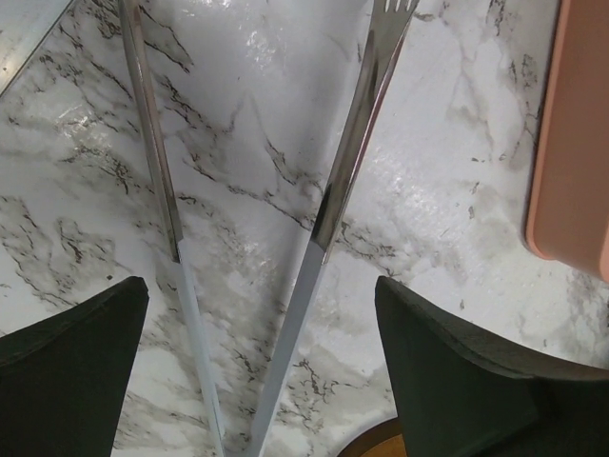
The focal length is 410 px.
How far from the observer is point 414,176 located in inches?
7.36

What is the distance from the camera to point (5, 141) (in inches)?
5.68

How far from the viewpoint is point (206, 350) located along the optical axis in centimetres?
20.0

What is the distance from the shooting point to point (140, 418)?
21.0cm

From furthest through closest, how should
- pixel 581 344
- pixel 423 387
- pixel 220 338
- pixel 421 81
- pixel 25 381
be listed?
pixel 581 344, pixel 220 338, pixel 421 81, pixel 423 387, pixel 25 381

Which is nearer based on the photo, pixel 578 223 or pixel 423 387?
pixel 423 387

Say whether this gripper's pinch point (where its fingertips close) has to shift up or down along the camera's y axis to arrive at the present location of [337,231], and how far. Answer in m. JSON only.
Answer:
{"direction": "up", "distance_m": 0.019}

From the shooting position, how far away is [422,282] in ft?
0.697

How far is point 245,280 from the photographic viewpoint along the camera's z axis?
0.622ft

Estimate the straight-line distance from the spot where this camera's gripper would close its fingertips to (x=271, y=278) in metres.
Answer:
0.044

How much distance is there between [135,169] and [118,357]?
7.5cm

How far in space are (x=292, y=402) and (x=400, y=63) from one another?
0.586ft

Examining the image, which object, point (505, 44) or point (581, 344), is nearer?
point (505, 44)

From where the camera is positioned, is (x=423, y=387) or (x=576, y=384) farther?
(x=423, y=387)

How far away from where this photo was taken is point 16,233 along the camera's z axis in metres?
0.158

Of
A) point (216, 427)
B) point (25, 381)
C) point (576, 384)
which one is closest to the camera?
point (576, 384)

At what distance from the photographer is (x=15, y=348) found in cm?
7.9

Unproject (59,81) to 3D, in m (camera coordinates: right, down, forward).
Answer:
(-0.087, -0.052, 0.141)

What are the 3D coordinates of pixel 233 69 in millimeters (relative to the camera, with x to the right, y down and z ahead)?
(-26, -59, 152)

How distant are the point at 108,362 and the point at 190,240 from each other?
0.237ft

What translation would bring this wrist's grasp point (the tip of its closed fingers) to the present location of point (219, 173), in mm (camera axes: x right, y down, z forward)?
(-19, -43, 19)

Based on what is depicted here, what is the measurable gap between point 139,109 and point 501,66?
147mm

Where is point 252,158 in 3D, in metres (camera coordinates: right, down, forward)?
(-0.021, -0.028, 0.167)

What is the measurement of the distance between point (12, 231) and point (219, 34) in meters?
0.112

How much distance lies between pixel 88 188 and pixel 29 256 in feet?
0.132

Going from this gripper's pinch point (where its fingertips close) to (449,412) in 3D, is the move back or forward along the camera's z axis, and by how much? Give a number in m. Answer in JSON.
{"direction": "back", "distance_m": 0.059}

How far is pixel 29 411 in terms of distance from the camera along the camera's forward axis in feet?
0.246
